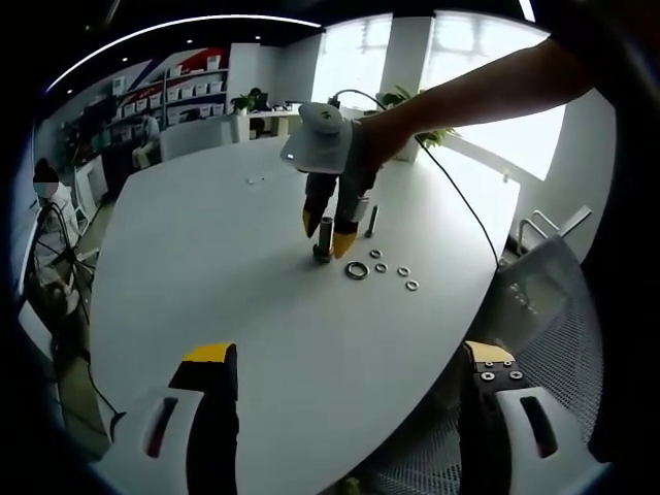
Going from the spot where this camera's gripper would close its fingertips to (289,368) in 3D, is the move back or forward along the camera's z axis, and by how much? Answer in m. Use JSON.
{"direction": "forward", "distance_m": 0.080}

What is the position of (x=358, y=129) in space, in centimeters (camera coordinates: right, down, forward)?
(2.0, -14.3, 22.6)

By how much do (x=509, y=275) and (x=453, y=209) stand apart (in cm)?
29.2

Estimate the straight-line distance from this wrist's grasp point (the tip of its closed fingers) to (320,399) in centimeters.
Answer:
10.4

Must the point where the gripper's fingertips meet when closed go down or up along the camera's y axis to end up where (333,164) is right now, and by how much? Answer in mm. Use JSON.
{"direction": "up", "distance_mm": 151}

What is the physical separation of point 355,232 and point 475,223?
428 mm

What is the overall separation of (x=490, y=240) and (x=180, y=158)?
3.978 ft

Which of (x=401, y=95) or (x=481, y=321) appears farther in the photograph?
(x=401, y=95)

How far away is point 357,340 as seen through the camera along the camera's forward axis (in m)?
0.233

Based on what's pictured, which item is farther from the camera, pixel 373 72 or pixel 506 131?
pixel 373 72

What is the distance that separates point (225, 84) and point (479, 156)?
15.655 feet

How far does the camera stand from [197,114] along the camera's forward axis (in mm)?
2998

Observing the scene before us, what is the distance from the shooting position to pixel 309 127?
187 mm

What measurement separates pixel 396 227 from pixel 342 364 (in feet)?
0.996

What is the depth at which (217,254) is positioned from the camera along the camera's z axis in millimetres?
309

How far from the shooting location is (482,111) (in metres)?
0.189

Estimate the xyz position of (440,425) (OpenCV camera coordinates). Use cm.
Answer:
(10.2, 17.7, 15.4)

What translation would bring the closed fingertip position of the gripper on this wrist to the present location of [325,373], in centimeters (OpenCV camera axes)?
(-1.9, 6.5, 8.2)

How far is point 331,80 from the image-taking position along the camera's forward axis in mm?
3036

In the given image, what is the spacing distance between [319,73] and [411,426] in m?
4.656

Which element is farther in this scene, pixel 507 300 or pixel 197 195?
pixel 197 195

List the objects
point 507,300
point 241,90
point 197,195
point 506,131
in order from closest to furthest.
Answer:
point 507,300, point 197,195, point 506,131, point 241,90

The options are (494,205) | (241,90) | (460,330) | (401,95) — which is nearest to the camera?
(460,330)

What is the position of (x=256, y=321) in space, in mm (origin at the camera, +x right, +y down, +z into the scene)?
(-99, 80, 233)

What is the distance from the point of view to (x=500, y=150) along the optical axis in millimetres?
1804

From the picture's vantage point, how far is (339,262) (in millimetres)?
332

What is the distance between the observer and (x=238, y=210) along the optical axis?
0.416 m
